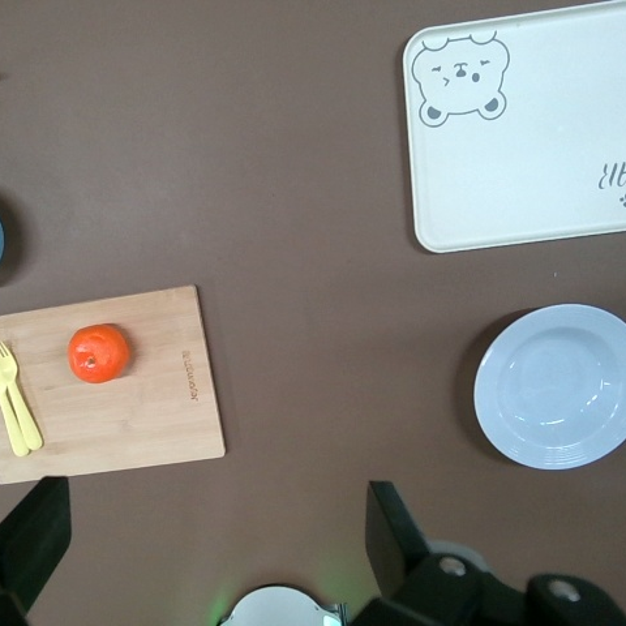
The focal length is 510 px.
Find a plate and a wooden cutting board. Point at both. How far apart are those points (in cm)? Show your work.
Plate: at (564, 381), depth: about 66.5 cm
Wooden cutting board: at (155, 416), depth: about 69.0 cm
Offset in the image plane: about 54.7 cm
Depth offset = 69.0 - 66.5 = 2.5 cm
Total distance = sqrt(offset in the image plane^2 + depth offset^2) = sqrt(54.7^2 + 2.5^2) = 54.8 cm
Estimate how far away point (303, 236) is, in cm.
65.0
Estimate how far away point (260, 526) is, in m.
0.725
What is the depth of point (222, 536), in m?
0.730
